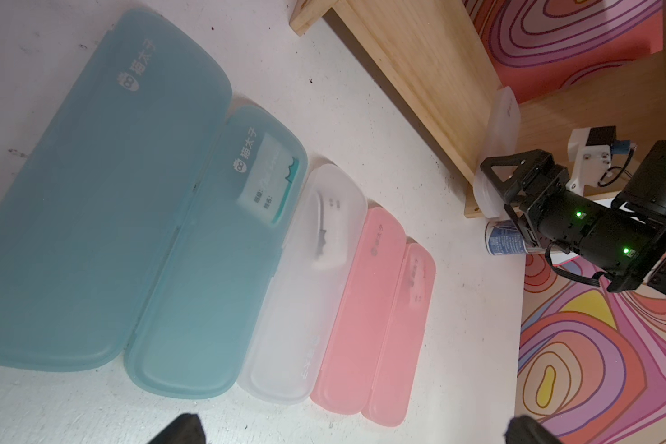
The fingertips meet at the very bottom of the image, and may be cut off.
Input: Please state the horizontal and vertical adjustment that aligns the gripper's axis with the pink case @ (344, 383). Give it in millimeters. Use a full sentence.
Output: The in-plane displacement from the gripper axis to the pink case @ (344, 383) amounts to 19 mm to the left and 161 mm down.
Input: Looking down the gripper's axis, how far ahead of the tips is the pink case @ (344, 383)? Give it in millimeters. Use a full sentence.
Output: Along where the gripper points, the separation between its tips and the pink case @ (344, 383) is 165 mm.
